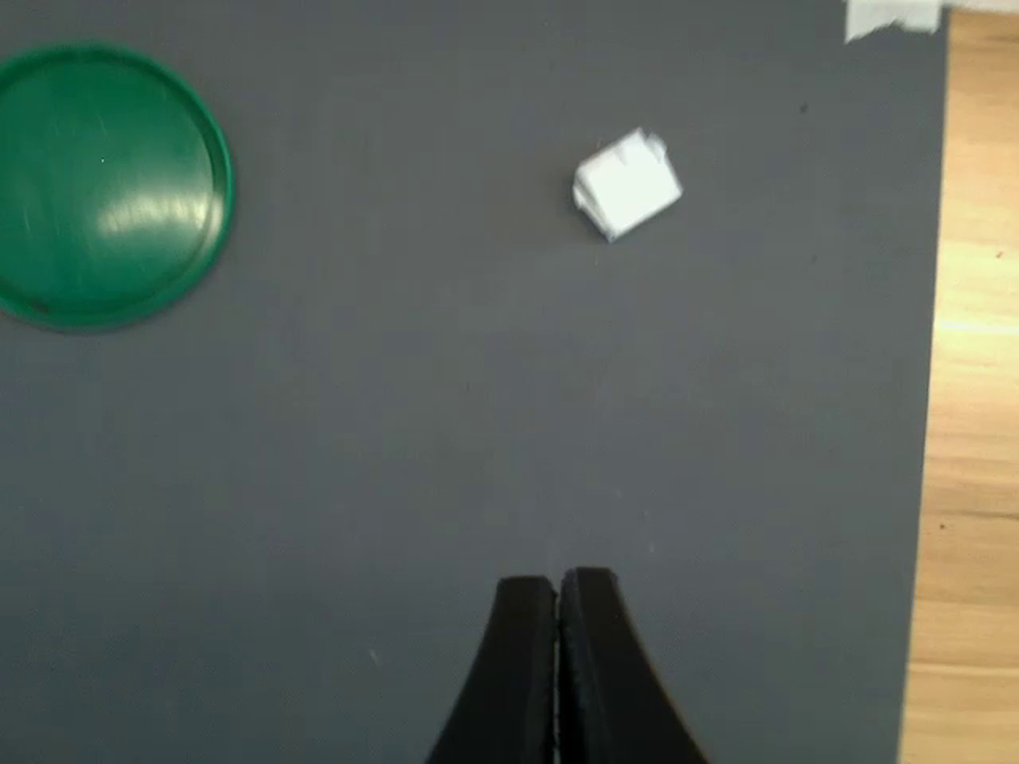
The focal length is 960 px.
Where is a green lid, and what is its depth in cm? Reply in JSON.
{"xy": [115, 158], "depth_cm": 30.1}
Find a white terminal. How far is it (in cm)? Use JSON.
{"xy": [628, 182], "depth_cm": 29.6}
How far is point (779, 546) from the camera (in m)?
0.305
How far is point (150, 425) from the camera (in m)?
0.298
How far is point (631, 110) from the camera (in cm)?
30.9
